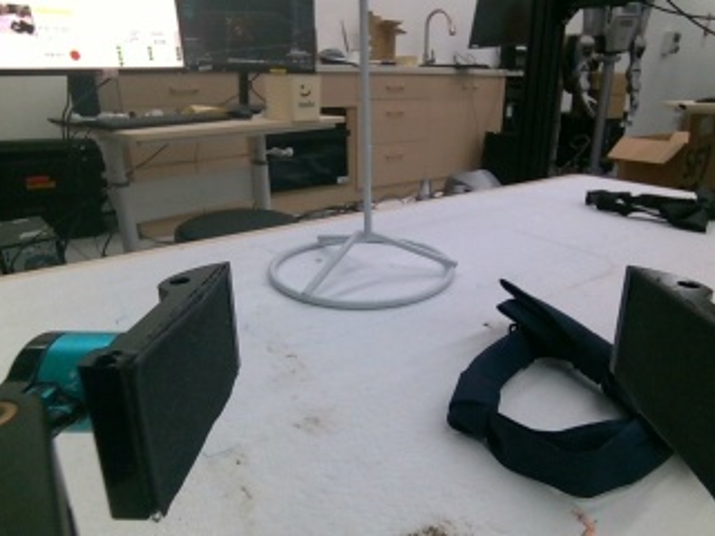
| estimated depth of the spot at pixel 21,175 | 2.3 m. |
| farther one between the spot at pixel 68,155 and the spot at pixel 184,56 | The spot at pixel 68,155. |
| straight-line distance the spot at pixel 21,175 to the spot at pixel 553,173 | 3.3 m. |
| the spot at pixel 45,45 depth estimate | 1.4 m. |
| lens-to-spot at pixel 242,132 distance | 1.5 m. |
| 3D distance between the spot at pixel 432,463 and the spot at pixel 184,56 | 1.8 m. |
